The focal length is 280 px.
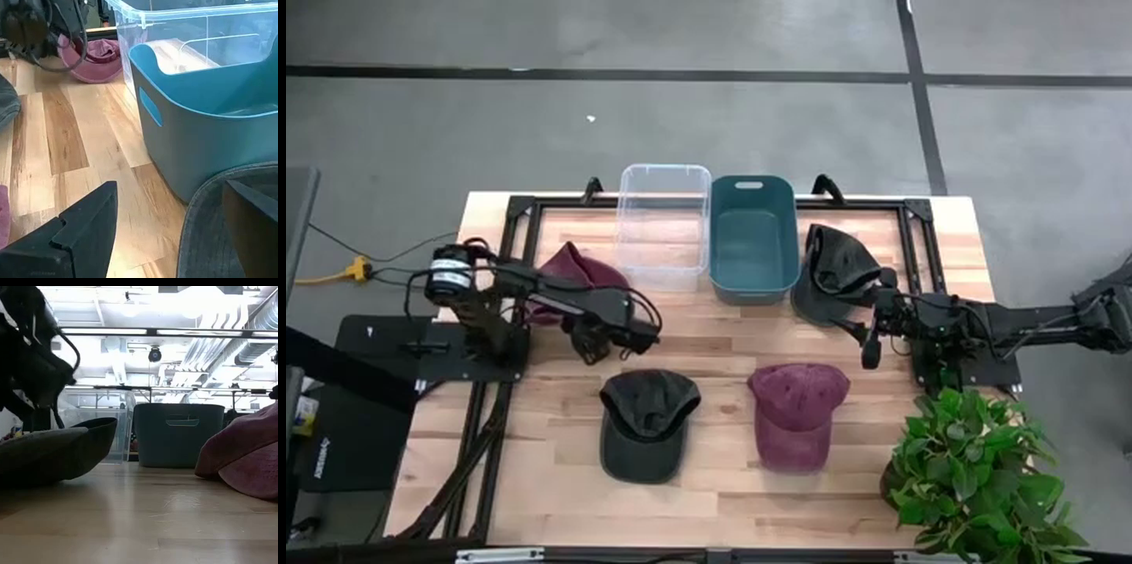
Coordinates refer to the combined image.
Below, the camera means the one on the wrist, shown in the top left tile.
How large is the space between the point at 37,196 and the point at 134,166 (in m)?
0.11

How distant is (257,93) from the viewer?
16.13 inches

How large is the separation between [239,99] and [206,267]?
0.27 metres

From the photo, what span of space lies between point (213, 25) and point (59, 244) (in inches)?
13.10

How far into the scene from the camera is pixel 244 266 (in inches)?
3.42

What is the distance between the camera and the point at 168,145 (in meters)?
0.24

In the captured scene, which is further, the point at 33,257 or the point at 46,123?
the point at 46,123

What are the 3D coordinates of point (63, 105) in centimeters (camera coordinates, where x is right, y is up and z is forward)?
(-12.3, 5.4, 45.2)

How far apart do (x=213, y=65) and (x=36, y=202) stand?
286 millimetres

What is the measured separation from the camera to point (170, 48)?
345mm

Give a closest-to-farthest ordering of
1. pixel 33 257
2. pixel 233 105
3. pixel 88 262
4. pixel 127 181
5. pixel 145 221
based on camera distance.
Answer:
pixel 33 257, pixel 88 262, pixel 145 221, pixel 127 181, pixel 233 105

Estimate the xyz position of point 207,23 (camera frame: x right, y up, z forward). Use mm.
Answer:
(82, 137, 326)

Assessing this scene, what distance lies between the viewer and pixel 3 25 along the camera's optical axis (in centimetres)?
36.9

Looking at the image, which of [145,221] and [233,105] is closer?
[145,221]

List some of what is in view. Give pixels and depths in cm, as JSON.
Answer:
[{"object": "grey hat", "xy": [212, 237], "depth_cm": 21.7}]

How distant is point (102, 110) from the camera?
1.433 feet

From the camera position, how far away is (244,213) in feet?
0.28

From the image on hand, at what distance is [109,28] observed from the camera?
0.78m
